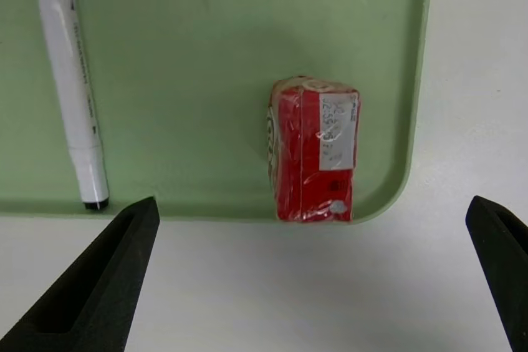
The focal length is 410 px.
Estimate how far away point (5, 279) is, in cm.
27.8
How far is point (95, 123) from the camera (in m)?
0.228
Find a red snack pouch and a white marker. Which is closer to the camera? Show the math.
Red snack pouch: at (313, 111), depth ≈ 13.5 cm
White marker: at (77, 119), depth ≈ 21.8 cm
Compare the depths: 13.5 < 21.8
Answer: red snack pouch
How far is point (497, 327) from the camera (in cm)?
26.1
